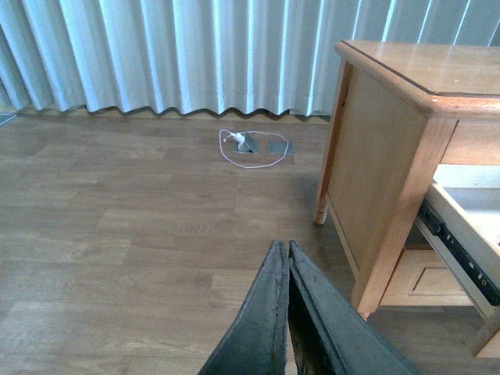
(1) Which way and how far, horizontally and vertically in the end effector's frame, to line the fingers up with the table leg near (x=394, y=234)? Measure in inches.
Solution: Move 8.4 inches right and 9.1 inches down.
